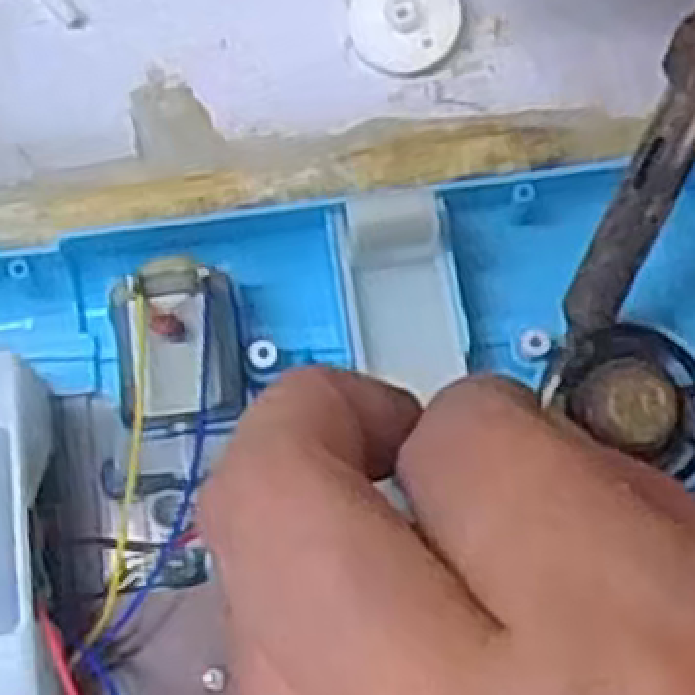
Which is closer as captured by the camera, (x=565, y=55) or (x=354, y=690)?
(x=354, y=690)

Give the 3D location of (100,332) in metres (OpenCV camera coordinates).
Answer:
(-0.042, -0.002, 0.224)

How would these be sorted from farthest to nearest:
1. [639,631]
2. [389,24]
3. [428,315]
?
[389,24], [428,315], [639,631]

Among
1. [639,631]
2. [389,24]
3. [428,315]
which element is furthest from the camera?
[389,24]

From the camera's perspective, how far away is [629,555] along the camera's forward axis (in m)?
0.149

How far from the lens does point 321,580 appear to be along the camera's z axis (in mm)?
150

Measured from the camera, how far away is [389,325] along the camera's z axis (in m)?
0.220

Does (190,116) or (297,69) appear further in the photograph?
(297,69)

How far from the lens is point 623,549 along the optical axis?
14.9 centimetres

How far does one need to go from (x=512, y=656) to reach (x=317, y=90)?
0.507 ft

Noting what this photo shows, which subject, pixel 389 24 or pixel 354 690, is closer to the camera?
pixel 354 690

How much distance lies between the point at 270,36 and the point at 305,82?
0.014 m

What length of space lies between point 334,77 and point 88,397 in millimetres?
92

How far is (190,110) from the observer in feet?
0.757

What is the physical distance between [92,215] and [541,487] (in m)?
0.101

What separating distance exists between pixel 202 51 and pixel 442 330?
9.4cm

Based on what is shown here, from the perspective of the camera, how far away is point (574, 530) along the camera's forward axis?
0.152 metres

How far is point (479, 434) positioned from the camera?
0.168m

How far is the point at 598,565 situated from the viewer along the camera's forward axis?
148 millimetres

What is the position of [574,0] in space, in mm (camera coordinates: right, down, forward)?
(49, -74, 278)

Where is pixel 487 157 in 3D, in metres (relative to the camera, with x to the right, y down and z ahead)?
(0.024, -0.033, 0.225)

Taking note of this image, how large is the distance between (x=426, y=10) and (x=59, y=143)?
0.081 m

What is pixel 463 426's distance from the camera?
0.559 feet
